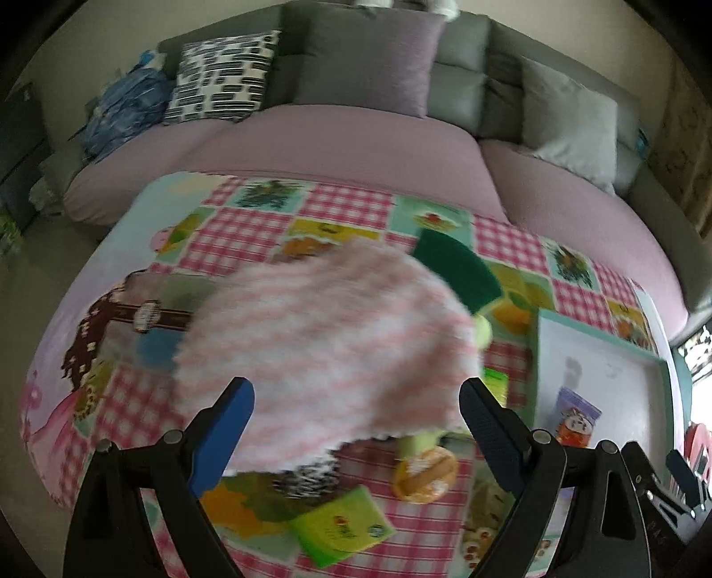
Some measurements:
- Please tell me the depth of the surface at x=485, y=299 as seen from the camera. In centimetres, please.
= 16.5
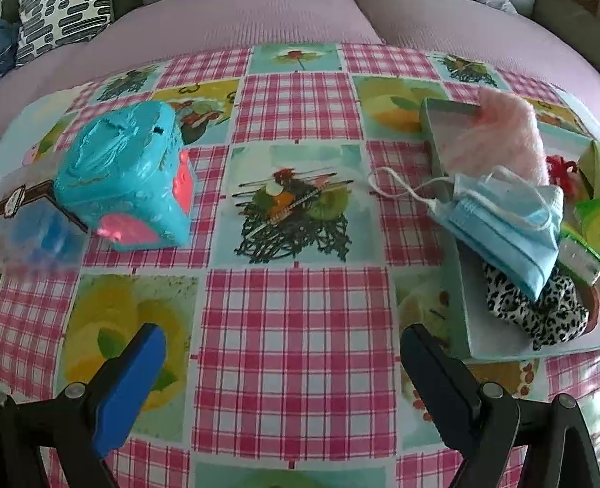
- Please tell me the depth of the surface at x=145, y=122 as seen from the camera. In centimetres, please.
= 15.7
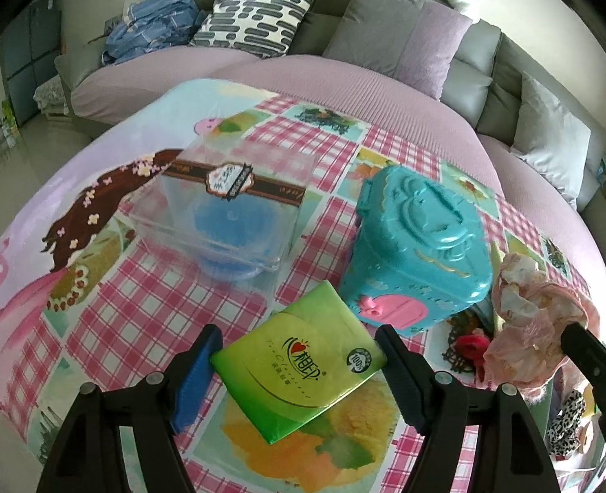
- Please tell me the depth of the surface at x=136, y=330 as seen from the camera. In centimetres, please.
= 13.6
